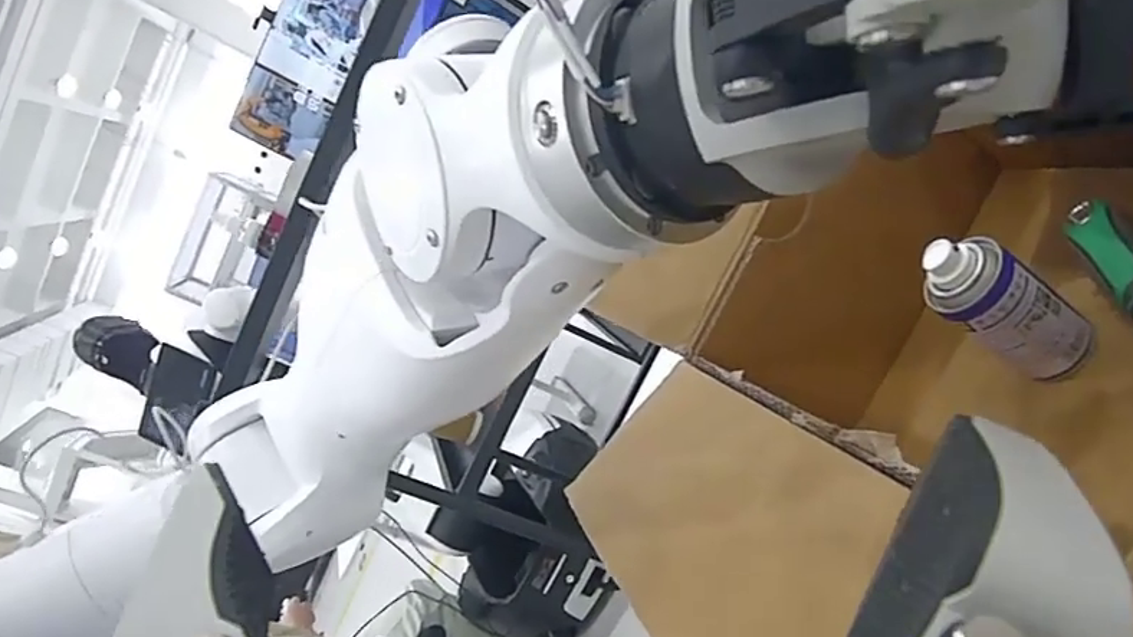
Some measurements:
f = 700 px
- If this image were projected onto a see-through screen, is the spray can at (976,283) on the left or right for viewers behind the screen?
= left
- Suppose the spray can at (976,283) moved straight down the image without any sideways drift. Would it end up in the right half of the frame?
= yes
